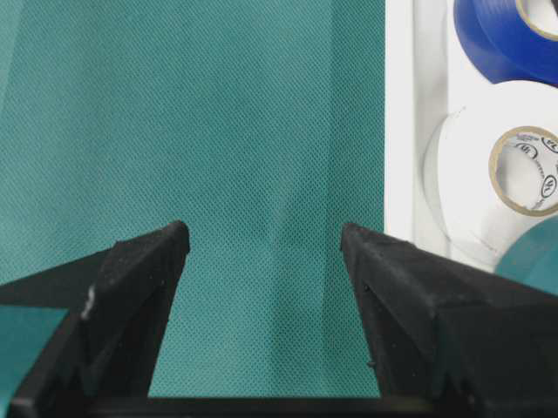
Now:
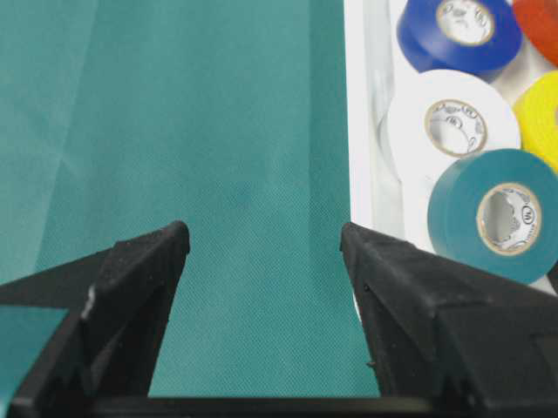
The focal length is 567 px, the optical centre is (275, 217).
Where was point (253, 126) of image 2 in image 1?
[250, 156]
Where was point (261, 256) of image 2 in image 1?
[256, 348]
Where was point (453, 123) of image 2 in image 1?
[525, 151]
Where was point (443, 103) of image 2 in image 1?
[518, 132]
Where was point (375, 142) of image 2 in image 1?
[417, 179]
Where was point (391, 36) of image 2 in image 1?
[447, 12]
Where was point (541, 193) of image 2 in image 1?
out of view
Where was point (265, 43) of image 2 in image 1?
[271, 26]
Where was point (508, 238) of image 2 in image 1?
out of view
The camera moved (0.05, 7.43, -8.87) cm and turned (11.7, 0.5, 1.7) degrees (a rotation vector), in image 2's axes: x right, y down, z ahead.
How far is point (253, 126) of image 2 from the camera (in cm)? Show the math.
Same point in image 1: (250, 156)
Lens distortion: small
Without the rotation = (250, 156) rotated by (-11.7, -0.5, -1.7) degrees = (245, 273)
Parallax in y = 273 − 126 = 147 px
Pixels from centre = 273 − 217 = 56 px
Depth = (focal length × move down − pixels from centre × move ahead) ÷ parallax = (567 × 7.43 − 56 × (-8.87)) ÷ 147 = (4212.81 − (-496.72)) ÷ 147 = 4709.53 ÷ 147 = 32.0 cm
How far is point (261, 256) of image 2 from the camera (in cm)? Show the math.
Same point in image 1: (256, 348)
Lens distortion: small
Without the rotation = (256, 348) rotated by (-11.7, -0.5, -1.7) degrees = (255, 479)
Parallax in y = 479 − 256 = 223 px
Pixels from centre = 479 − 217 = 262 px
Depth = (focal length × move down − pixels from centre × move ahead) ÷ parallax = (567 × 7.43 − 262 × (-8.87)) ÷ 223 = (4212.81 − (-2323.94)) ÷ 223 = 6536.75 ÷ 223 = 29.3 cm
